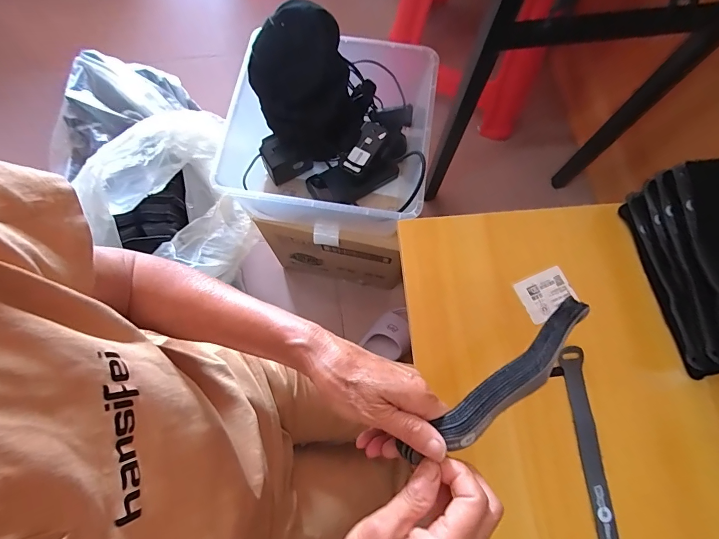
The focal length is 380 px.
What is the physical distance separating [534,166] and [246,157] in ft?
2.444

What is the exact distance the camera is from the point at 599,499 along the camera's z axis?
1.199ft

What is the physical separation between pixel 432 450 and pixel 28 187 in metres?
0.301

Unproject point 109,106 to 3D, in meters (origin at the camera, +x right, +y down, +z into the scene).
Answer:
(-0.489, -0.319, 0.751)

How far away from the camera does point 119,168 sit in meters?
0.605

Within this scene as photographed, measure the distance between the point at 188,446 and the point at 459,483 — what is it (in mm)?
188

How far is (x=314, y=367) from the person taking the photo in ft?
0.869

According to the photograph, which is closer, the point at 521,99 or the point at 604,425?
the point at 604,425

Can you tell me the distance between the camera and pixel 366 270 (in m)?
0.829

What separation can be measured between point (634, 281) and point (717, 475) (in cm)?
21.0

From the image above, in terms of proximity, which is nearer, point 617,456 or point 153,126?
point 617,456

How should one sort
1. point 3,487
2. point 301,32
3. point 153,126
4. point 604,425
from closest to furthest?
point 3,487, point 604,425, point 301,32, point 153,126

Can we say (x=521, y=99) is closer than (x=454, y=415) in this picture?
No

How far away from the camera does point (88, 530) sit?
0.180 metres

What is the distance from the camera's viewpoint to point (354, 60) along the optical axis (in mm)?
636

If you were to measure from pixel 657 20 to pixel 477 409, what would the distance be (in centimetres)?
61.7

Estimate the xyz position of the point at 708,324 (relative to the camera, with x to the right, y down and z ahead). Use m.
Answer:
(0.337, 0.053, 0.371)

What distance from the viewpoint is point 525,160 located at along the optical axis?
0.999 m

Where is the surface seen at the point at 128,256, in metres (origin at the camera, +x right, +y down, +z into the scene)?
(-0.197, -0.011, 0.328)

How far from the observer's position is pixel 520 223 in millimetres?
445

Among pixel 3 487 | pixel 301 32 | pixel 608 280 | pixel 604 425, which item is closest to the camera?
pixel 3 487

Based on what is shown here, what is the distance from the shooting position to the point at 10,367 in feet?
0.570

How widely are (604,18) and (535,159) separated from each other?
1.602 feet
